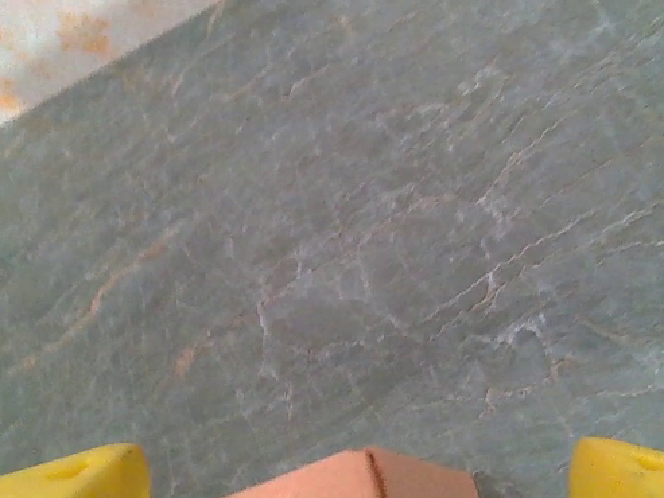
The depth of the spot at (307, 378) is 285 mm.
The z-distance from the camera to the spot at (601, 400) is 212 mm.
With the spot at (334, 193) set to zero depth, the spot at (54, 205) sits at 161 mm.
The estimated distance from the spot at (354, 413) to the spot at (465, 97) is 192 mm.
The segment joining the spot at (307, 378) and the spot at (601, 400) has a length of 145 mm.
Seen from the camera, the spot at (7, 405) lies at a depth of 404 mm.
